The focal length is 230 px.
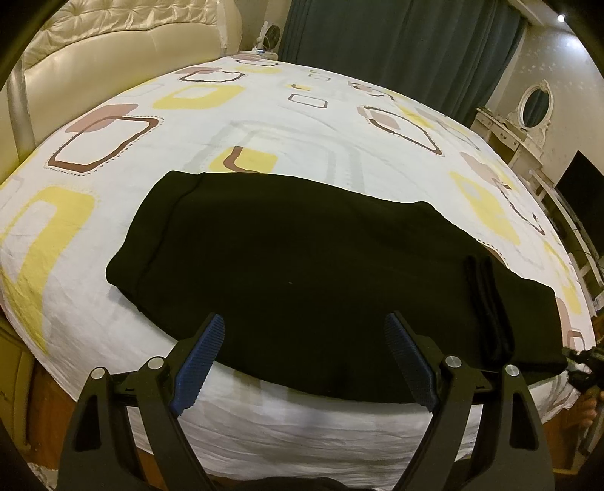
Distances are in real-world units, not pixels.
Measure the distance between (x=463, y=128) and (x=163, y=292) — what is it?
172.3cm

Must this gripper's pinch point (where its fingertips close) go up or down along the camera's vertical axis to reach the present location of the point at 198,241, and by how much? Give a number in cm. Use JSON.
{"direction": "up", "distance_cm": 4.3}

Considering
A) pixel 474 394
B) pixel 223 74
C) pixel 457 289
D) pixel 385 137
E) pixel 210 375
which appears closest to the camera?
pixel 474 394

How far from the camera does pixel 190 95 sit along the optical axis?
0.459 metres

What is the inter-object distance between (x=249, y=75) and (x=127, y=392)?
0.981 metres

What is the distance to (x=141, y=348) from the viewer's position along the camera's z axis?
129 mm

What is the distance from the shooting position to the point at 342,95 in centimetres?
66.9

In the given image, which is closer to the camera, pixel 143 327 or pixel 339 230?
pixel 143 327

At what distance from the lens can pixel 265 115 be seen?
41.4 centimetres

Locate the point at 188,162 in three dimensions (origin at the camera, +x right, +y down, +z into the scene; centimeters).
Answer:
(-15.7, -12.4, 27.2)

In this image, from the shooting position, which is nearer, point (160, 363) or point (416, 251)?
point (160, 363)

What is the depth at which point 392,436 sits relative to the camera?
0.417 ft

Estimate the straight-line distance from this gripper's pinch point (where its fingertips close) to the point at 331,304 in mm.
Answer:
33

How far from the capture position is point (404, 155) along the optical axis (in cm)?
42.8

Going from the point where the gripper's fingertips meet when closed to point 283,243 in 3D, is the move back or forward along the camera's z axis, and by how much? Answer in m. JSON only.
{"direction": "forward", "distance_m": 0.047}

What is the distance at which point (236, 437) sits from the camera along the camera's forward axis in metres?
0.112

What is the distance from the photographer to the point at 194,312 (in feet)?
0.463

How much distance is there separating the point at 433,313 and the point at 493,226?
0.347 metres

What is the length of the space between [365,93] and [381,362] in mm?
1063

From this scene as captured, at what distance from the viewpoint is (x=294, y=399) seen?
136 millimetres

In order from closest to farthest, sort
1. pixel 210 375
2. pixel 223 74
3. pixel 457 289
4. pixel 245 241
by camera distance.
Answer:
pixel 210 375 → pixel 245 241 → pixel 457 289 → pixel 223 74

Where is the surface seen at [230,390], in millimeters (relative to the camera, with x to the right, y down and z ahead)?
(-50, 93, 131)

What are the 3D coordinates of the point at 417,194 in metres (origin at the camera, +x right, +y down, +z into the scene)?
(0.182, -0.093, 0.333)

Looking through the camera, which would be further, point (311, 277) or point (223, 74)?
point (223, 74)

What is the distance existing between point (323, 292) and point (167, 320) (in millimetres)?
113

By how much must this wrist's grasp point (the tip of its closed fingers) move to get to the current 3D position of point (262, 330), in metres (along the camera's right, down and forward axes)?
(-0.027, 0.015, 0.013)

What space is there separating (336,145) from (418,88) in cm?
281.4
